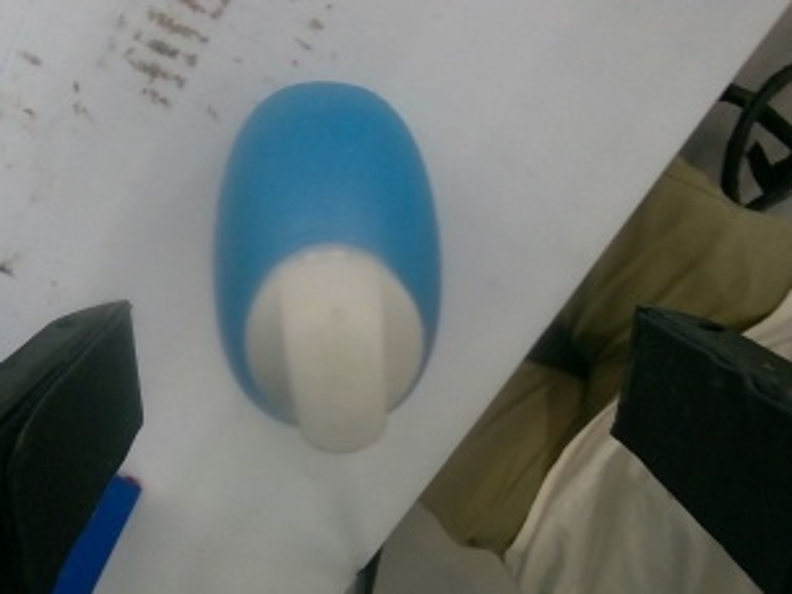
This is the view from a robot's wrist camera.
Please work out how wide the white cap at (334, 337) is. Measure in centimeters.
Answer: About 3.1cm, judging by the image.
